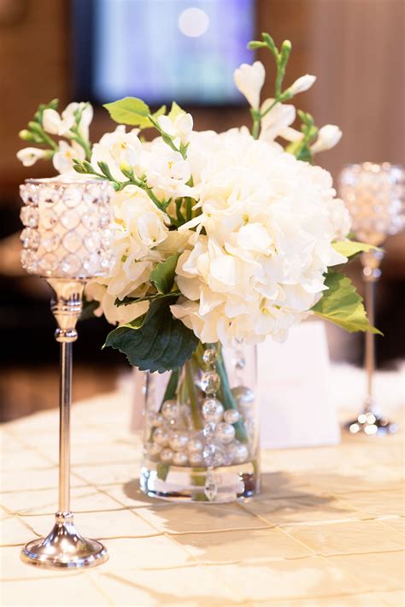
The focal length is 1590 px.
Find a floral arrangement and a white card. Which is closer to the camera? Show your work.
Floral arrangement: pixel (212, 220), depth ≈ 137.7 cm
White card: pixel (296, 390), depth ≈ 178.4 cm
Depths: 137.7 < 178.4
Answer: floral arrangement
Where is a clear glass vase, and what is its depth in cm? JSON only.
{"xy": [203, 427], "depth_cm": 149.6}
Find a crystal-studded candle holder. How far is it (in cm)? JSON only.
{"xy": [65, 270], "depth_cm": 125.5}
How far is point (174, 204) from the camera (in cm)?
144.1
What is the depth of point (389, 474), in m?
1.64
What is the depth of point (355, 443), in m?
1.79
